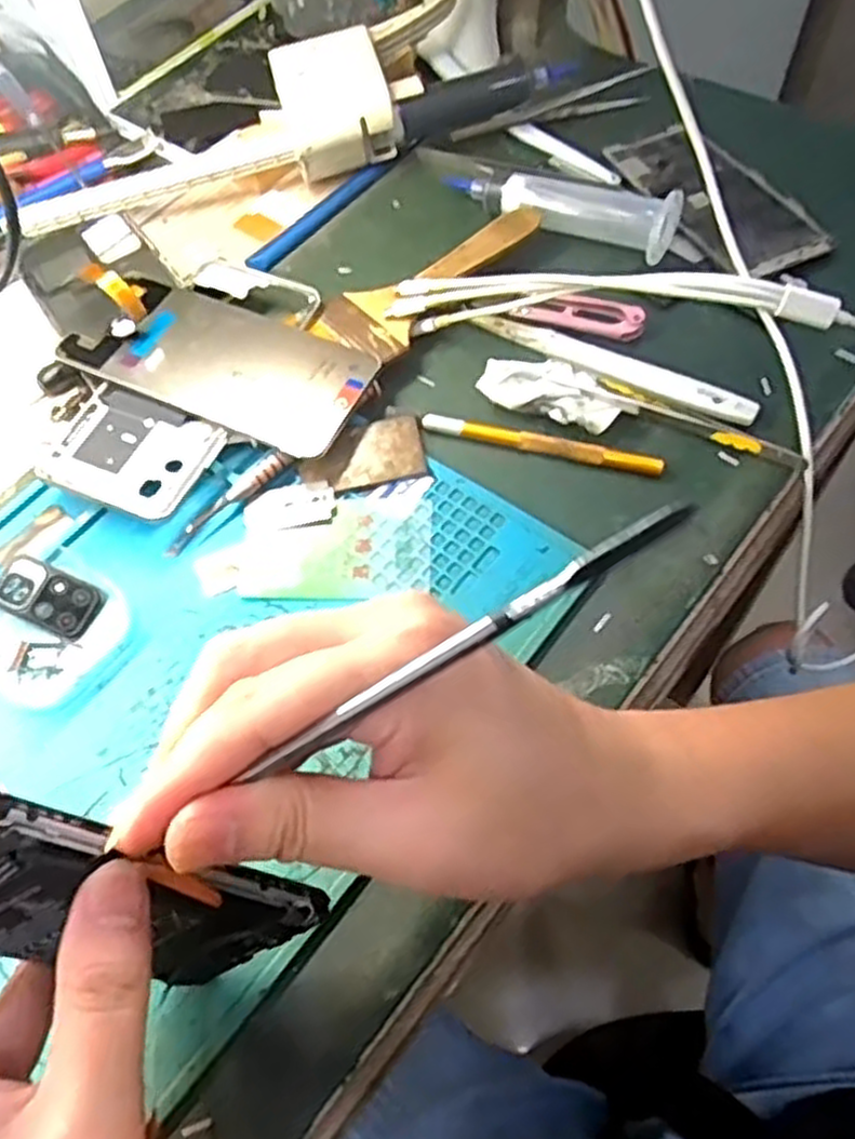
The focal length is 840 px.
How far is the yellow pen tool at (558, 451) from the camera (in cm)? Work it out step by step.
Edge pixels: (419, 421), (665, 470)
True size across the view ≈ 12.1 cm
Apparent size = √((665 − 419)² + (470 − 421)²) = 251 px
Distance = focal length × true size ÷ apparent size = 840 × 12.1 ÷ 251 = 40.5 cm
